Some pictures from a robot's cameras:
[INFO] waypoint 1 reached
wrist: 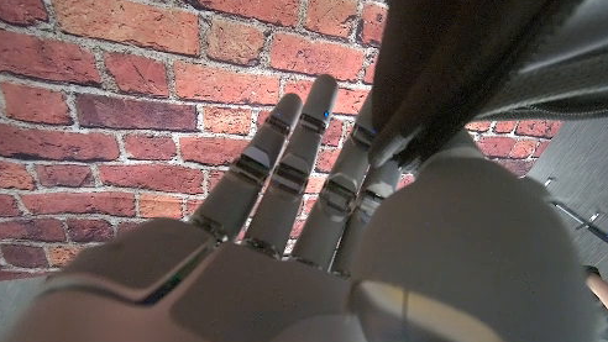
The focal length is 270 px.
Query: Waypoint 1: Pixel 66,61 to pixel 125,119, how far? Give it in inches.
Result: 4.0in
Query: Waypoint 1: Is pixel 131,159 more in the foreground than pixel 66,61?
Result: No
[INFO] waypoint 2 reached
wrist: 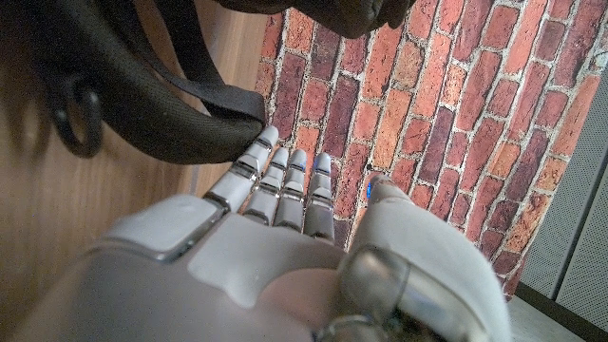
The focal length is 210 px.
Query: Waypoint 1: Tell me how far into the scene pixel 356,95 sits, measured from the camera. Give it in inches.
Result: 23.3in
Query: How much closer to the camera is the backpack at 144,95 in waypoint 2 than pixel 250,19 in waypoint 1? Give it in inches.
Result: 15.4in
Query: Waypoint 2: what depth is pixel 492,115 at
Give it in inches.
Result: 22.0in
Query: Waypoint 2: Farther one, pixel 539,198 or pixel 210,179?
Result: Pixel 539,198
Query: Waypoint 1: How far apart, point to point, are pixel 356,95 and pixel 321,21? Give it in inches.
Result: 6.1in
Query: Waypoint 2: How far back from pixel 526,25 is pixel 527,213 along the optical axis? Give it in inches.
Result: 4.0in
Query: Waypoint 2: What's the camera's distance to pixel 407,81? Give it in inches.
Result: 20.4in
